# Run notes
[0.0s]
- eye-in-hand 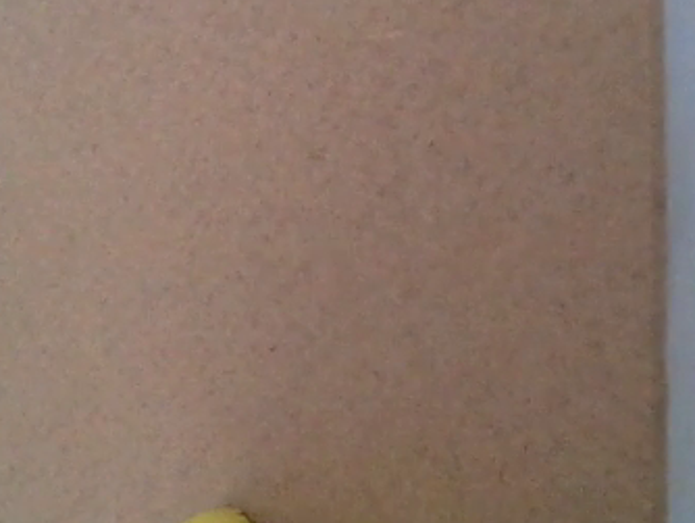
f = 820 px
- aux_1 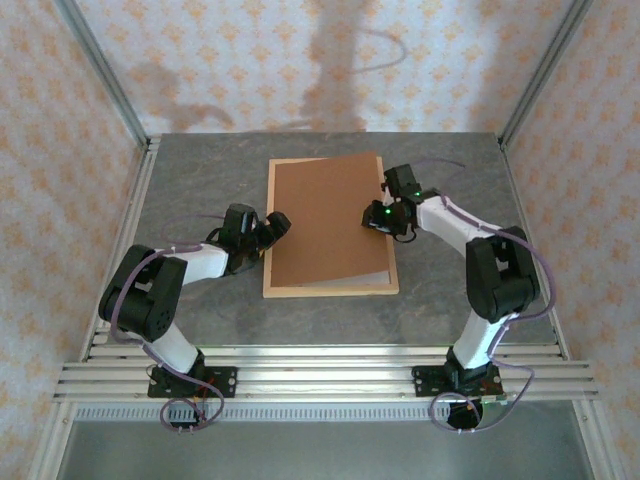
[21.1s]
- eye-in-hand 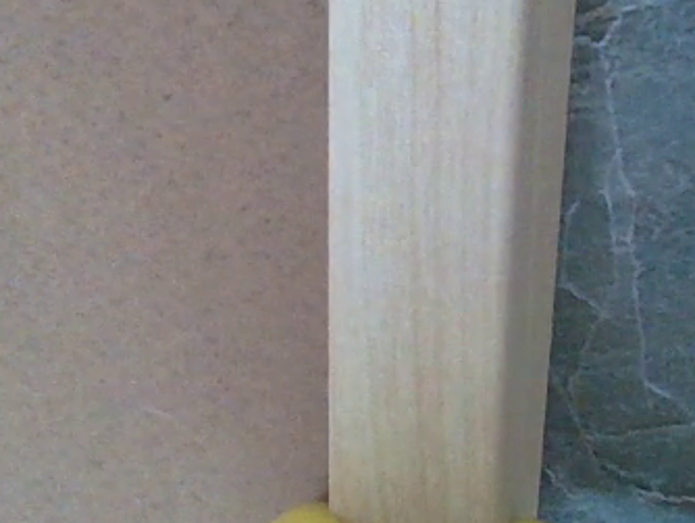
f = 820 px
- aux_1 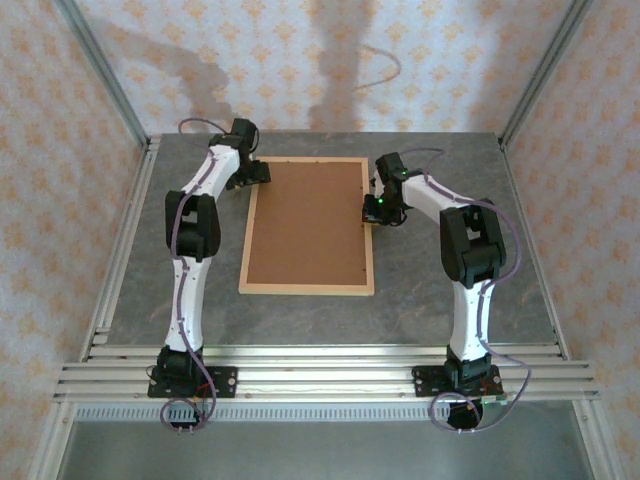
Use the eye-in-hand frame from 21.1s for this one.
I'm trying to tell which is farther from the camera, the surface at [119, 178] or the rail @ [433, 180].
the surface at [119, 178]
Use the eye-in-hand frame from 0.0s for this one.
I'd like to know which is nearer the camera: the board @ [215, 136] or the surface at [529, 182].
the surface at [529, 182]
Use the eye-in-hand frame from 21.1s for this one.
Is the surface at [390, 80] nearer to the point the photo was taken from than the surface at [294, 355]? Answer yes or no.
yes
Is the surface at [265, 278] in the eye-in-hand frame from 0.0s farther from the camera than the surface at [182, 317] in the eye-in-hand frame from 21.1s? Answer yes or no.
no
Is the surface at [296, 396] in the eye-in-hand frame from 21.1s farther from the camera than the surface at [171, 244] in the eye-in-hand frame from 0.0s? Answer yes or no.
yes
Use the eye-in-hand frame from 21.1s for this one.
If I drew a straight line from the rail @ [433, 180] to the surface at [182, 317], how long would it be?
approximately 5.6 cm
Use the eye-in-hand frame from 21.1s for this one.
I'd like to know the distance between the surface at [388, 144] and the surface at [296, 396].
approximately 4.9 cm
